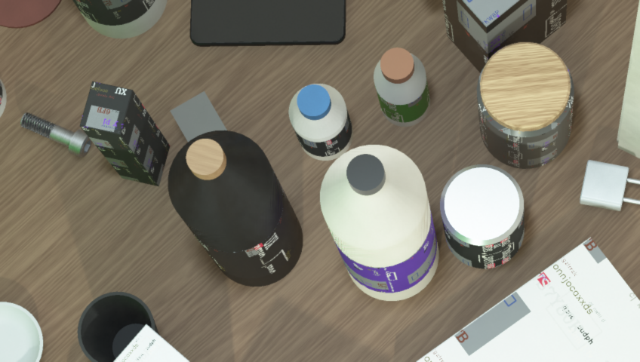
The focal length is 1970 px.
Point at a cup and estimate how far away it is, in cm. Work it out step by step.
Pixel: (112, 325)
Edge pixels: (79, 344), (145, 305)
Size in pixels = √((145 − 79)² + (344 − 305)²) = 77 px
Actual size ≈ 6.9 cm
Depth = focal length × actual size / size in pixels = 1970 × 6.9 / 77 = 176.5 cm
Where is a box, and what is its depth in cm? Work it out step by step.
Pixel: (124, 133)
Edge pixels: (102, 152), (149, 114)
Size in pixels = √((149 − 102)² + (152 − 114)²) = 60 px
Actual size ≈ 5.5 cm
Depth = focal length × actual size / size in pixels = 1970 × 5.5 / 60 = 180.6 cm
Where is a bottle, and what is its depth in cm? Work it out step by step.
Pixel: (381, 221)
Edge pixels: (331, 233), (430, 212)
Size in pixels = √((430 − 331)² + (233 − 212)²) = 101 px
Actual size ≈ 8.6 cm
Depth = focal length × actual size / size in pixels = 1970 × 8.6 / 101 = 167.7 cm
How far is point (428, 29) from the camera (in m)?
1.90
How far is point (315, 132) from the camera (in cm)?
179.3
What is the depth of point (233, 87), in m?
1.90
